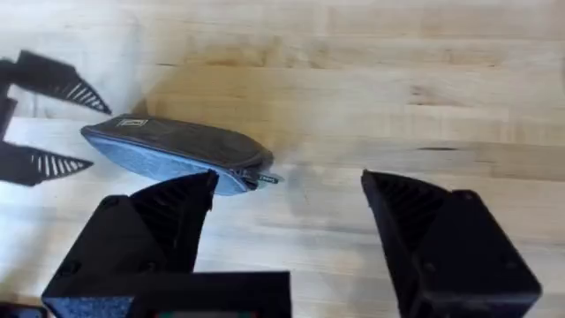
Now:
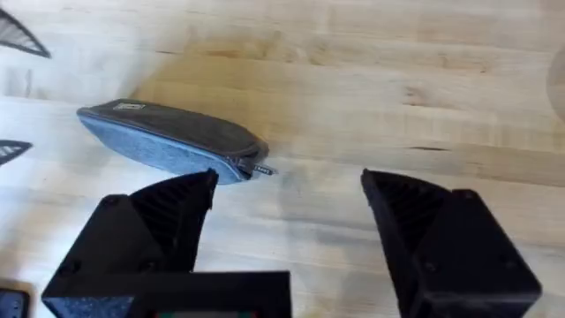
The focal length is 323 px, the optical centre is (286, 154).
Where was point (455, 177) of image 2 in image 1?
[467, 177]
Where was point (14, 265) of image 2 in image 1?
[32, 282]
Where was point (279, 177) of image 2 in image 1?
[285, 184]
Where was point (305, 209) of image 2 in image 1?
[314, 216]
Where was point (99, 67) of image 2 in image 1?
[102, 83]
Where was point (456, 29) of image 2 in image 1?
[462, 23]
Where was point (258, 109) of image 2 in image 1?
[260, 116]
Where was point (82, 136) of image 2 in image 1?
[89, 152]
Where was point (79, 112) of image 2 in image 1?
[82, 131]
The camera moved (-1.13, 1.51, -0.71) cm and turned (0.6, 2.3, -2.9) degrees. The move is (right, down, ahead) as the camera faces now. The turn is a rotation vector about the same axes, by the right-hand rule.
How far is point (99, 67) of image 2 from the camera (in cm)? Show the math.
In image 1: (102, 83)
Lens distortion: small
Corrected for the turn = (102, 83) rotated by (-0.6, -2.3, 2.9) degrees = (89, 75)
Parallax in x = 89 − 99 = -10 px
Pixels from centre = 89 − 286 = -197 px
Depth = (focal length × move right − pixels from centre × move ahead) ÷ parallax = (323 × (-1.13) − (-197) × (-0.71)) ÷ (-10) = (-364.99 − 139.87) ÷ (-10) = -504.86 ÷ (-10) = 50.5 cm
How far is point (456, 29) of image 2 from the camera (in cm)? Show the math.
In image 1: (462, 23)
Lens distortion: small
Corrected for the turn = (462, 23) rotated by (-0.6, -2.3, 2.9) degrees = (451, 38)
Parallax in y = 38 − 29 = 9 px, too small to triangulate
Depth ≈ 45.6 cm
